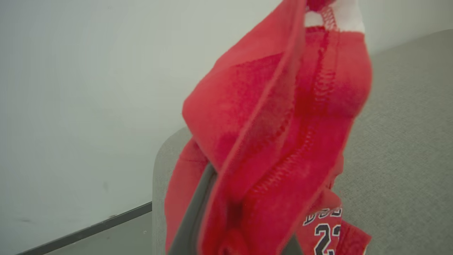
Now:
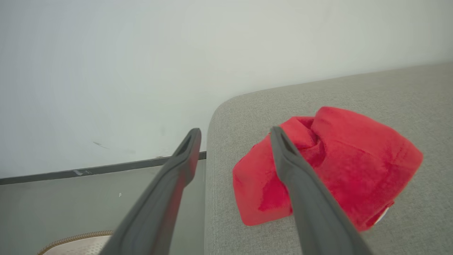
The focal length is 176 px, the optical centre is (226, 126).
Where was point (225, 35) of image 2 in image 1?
[143, 62]
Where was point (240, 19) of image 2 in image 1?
[154, 42]
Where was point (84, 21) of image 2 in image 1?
out of view
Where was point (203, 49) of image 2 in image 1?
[122, 80]
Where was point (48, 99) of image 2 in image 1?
out of view
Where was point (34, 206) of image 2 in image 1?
out of view
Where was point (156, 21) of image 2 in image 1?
[53, 59]
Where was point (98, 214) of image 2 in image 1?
out of view
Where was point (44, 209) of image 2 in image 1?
out of view
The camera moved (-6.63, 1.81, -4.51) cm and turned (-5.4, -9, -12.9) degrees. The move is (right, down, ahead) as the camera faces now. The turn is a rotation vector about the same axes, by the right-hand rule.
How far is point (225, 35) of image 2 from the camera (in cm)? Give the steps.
In image 1: (143, 62)
Lens distortion: small
Corrected for the turn = (143, 62) rotated by (5.4, 9, 12.9) degrees = (189, 33)
Disparity in x = 189 - 225 = -36 px
Pixels from centre = 189 - 226 = -37 px
Depth = (focal length * move right - pixels from centre * move ahead) / disparity = (176 * (-6.63) - (-37) * (-4.51)) / (-36) = (-1166.88 - 166.87) / (-36) = -1333.75 / (-36) = 37.0 cm
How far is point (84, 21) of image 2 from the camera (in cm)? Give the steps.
In image 1: out of view, so can't triangulate
Estimated depth ~ 34.1 cm
